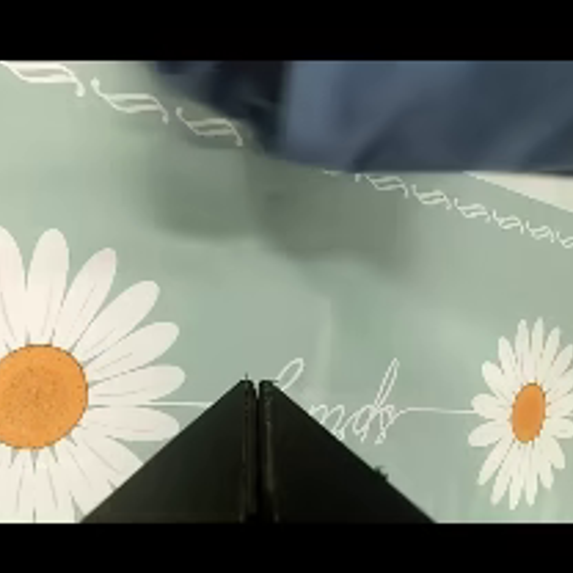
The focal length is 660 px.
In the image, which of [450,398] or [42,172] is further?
[450,398]

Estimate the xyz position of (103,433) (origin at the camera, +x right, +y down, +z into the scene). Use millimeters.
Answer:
(-70, 56, 249)

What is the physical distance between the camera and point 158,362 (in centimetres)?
26.2

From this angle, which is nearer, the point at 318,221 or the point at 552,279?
the point at 318,221

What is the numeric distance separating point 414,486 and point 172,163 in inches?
8.66

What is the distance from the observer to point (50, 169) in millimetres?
233

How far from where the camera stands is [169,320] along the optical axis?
264 mm

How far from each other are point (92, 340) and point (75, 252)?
0.110 feet

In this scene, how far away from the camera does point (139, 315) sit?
0.26 meters

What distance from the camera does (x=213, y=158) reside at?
0.897 feet

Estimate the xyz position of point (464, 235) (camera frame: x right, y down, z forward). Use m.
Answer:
(0.100, -0.029, 0.377)

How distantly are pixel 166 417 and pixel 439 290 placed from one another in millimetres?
174

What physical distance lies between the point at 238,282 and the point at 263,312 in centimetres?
1.9

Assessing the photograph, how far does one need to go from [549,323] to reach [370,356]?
0.537ft

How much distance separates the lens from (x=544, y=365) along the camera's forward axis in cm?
43.4

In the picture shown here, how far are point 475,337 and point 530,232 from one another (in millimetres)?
81

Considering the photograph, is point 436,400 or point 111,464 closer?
point 111,464

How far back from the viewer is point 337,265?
0.32 meters

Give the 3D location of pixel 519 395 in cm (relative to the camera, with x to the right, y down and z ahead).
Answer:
(14.6, 6.9, 41.9)

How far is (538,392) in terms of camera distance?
1.420 ft

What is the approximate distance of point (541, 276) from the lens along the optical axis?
427 millimetres
